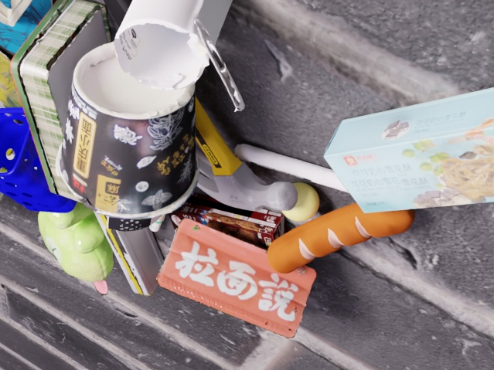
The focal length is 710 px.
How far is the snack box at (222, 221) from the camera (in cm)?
83.8
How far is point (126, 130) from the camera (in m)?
0.581
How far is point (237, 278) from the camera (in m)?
0.829
